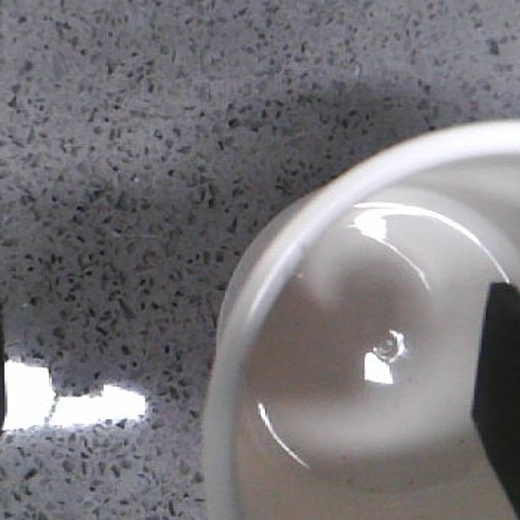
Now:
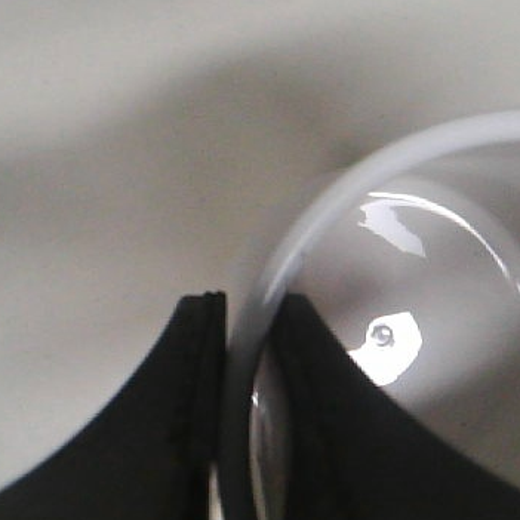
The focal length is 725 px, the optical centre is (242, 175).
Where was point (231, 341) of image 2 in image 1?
on the gripper
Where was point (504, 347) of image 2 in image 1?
out of view
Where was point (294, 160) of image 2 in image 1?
out of view
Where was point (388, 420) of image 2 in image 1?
on the gripper
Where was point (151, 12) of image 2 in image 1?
out of view
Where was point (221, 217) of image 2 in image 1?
out of view
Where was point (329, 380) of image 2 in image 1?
on the gripper
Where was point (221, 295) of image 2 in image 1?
on the gripper
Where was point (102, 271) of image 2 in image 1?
out of view
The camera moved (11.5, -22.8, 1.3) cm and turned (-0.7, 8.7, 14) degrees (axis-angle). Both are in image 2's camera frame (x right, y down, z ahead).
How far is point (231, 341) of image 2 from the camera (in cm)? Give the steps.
Same point in image 1: it moves with the camera, so can't triangulate
Depth by eye ≈ 10.6 cm
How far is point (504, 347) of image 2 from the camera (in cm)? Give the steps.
Same point in image 1: out of view, so can't triangulate
Depth by eye ≈ 17.3 cm
